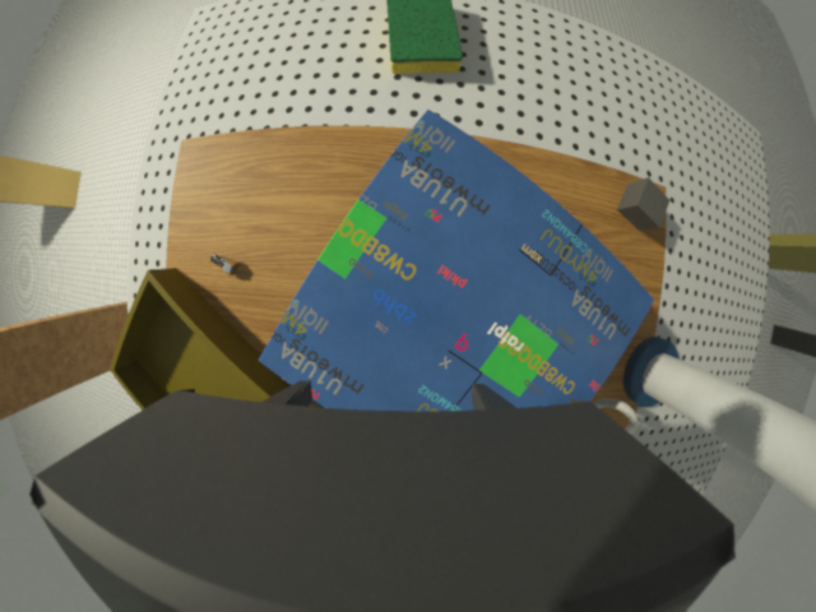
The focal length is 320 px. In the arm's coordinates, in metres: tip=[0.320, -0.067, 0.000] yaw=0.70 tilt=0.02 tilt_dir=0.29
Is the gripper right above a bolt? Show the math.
Bolt: pixel (228, 265)
Where the gripper would land: (396, 350)
Error right in the picture ~ -0.176 m
Error up in the picture ~ 0.061 m
Picture right, in the arm's axes = (cos(yaw), sin(yaw)) = (cos(0.70), sin(0.70)) = (0.765, 0.644)
Picture up, in the arm's axes = (-sin(yaw), cos(yaw)) = (-0.644, 0.765)
Move = error right * picture right + error up * picture up = -0.176 * (0.765, 0.644) + 0.061 * (-0.644, 0.765) = (-0.174, -0.067) m
Goal = tip + move = (0.320, -0.067) + (-0.174, -0.067) = (0.146, -0.134) m
Distance to move = sqrt((-0.174)**2 + (-0.067)**2) = 0.186 m
Lined up (within 0.02 m)? 0.186 >= 0.02, so no
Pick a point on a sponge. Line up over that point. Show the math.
Sponge: pixel (423, 36)
Where the gripper would land: (396, 350)
Error right in the picture ~ 0.022 m
Error up in the picture ~ 0.303 m
Picture right, in the arm's axes = (cos(yaw), sin(yaw)) = (cos(0.70), sin(0.70)) = (0.765, 0.644)
Picture up, in the arm's axes = (-sin(yaw), cos(yaw)) = (-0.644, 0.765)
Move = error right * picture right + error up * picture up = 0.022 * (0.765, 0.644) + 0.303 * (-0.644, 0.765) = (-0.178, 0.246) m
Goal = tip + move = (0.320, -0.067) + (-0.178, 0.246) = (0.142, 0.179) m
Distance to move = sqrt((-0.178)**2 + 0.246**2) = 0.304 m
Lined up to begin with (within 0.02 m)? 0.304 >= 0.02, so no
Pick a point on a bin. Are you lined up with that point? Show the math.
Bin: pixel (179, 353)
Where the gripper would land: (396, 350)
Error right in the picture ~ -0.270 m
Error up in the picture ~ -0.042 m
Picture right, in the arm's axes = (cos(yaw), sin(yaw)) = (cos(0.70), sin(0.70)) = (0.765, 0.644)
Picture up, in the arm's axes = (-sin(yaw), cos(yaw)) = (-0.644, 0.765)
Move = error right * picture right + error up * picture up = -0.270 * (0.765, 0.644) + (-0.042) * (-0.644, 0.765) = (-0.180, -0.206) m
Goal = tip + move = (0.320, -0.067) + (-0.180, -0.206) = (0.140, -0.273) m
Distance to move = sqrt((-0.180)**2 + (-0.206)**2) = 0.274 m
Lined up (within 0.02 m)? 0.274 >= 0.02, so no
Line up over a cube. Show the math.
Cube: pixel (643, 204)
Where the gripper would land: (396, 350)
Error right in the picture ~ 0.253 m
Error up in the picture ~ 0.132 m
Picture right, in the arm's axes = (cos(yaw), sin(yaw)) = (cos(0.70), sin(0.70)) = (0.765, 0.644)
Picture up, in the arm's axes = (-sin(yaw), cos(yaw)) = (-0.644, 0.765)
Move = error right * picture right + error up * picture up = 0.253 * (0.765, 0.644) + 0.132 * (-0.644, 0.765) = (0.109, 0.264) m
Goal = tip + move = (0.320, -0.067) + (0.109, 0.264) = (0.429, 0.197) m
Distance to move = sqrt(0.109**2 + 0.264**2) = 0.286 m
Lined up to begin with (within 0.02 m)? 0.286 >= 0.02, so no
